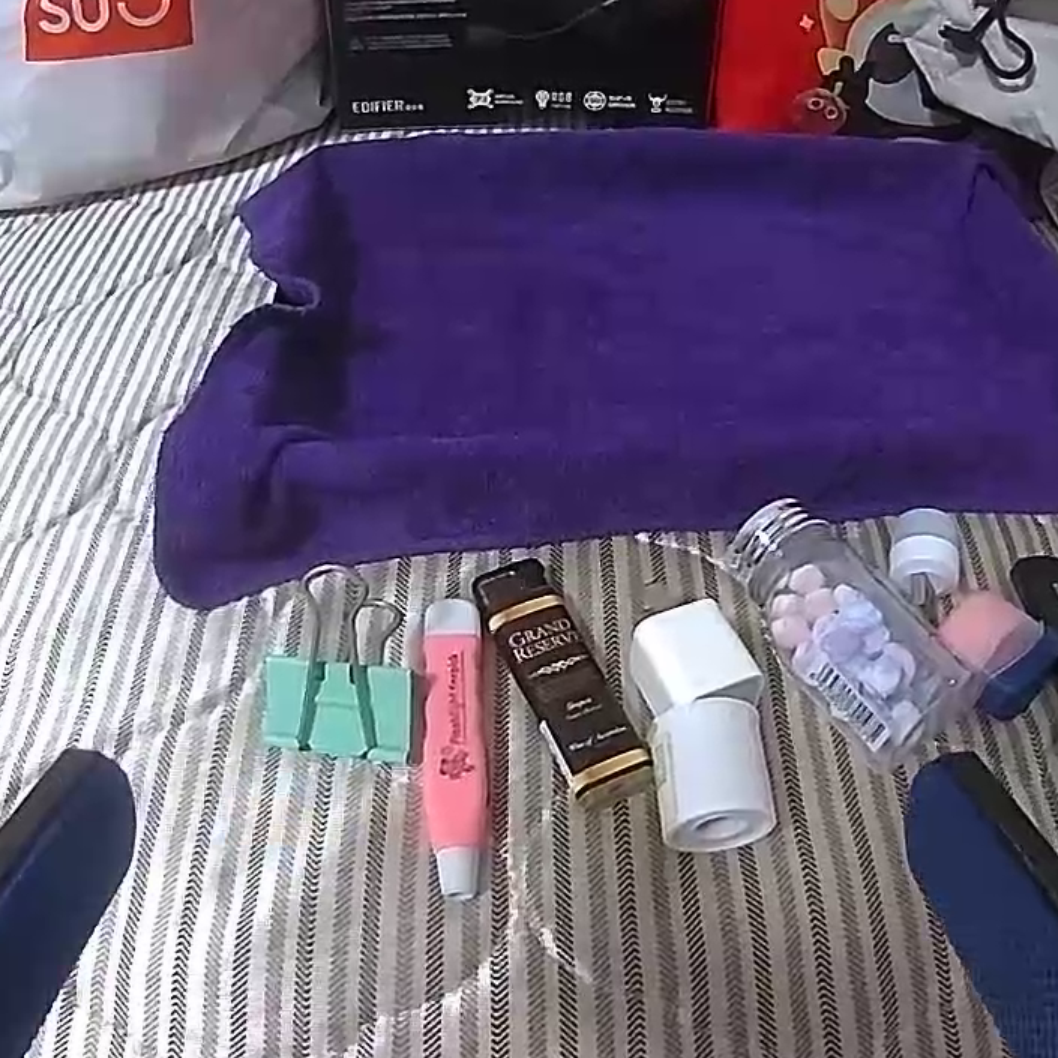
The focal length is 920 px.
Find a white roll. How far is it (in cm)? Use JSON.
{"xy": [712, 775], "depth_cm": 21.1}
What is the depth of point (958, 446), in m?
0.28
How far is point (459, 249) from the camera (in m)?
0.39
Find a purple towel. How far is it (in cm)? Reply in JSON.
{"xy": [659, 339], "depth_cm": 35.4}
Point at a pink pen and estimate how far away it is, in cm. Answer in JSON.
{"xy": [456, 745], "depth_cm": 23.4}
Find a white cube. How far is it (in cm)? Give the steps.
Pixel: (689, 655)
Edges: (632, 667), (744, 647)
Span in pixels = √((744 − 632)² + (667 − 647)²) = 114 px
Real span ≈ 3.0 cm
Depth = focal length × real span ÷ span in pixels = 920 × 3.0 ÷ 114 = 24.2 cm
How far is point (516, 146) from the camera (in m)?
0.41
